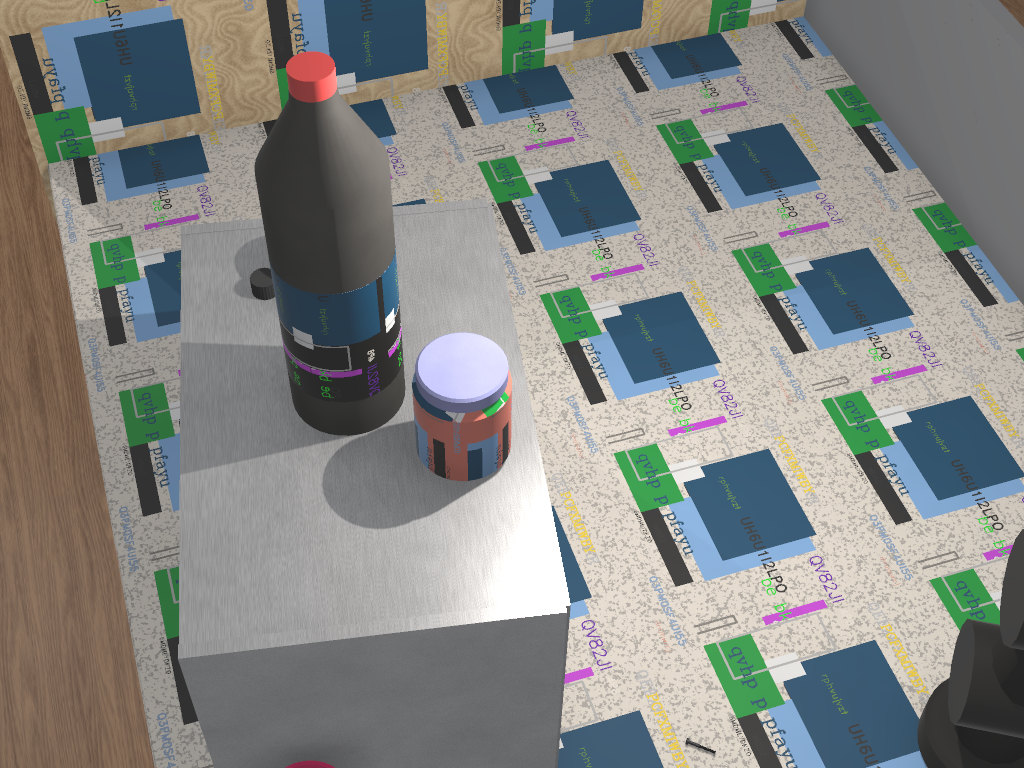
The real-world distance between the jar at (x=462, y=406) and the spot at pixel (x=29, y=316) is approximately 1987mm.
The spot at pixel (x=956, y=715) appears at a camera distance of 1119mm.
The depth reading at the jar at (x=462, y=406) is 993mm.
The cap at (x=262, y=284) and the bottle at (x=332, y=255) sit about 242mm from each other.
